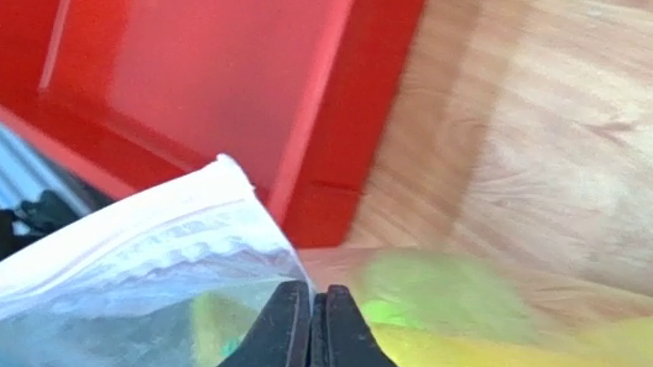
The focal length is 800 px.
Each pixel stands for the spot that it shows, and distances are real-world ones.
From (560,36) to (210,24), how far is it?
28.2 cm

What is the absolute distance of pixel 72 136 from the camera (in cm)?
61.0

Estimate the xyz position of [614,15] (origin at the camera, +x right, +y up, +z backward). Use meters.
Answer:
(0.140, 0.082, -0.392)

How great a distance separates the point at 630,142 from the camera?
14.94 inches

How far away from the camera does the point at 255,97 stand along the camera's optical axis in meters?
0.555

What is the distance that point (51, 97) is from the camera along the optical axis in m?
0.738

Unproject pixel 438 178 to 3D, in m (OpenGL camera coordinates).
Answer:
(0.062, 0.002, -0.449)

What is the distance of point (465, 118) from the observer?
0.441m

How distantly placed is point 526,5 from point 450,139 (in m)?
0.081

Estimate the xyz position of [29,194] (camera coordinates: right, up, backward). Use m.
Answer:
(-0.285, -0.011, -0.757)

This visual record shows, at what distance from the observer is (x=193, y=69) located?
1.986 feet

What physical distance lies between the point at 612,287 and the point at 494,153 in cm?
9.4

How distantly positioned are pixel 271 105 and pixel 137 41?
17.6 cm

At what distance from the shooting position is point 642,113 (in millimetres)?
378

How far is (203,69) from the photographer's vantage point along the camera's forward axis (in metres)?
0.596

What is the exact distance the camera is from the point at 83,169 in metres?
0.554
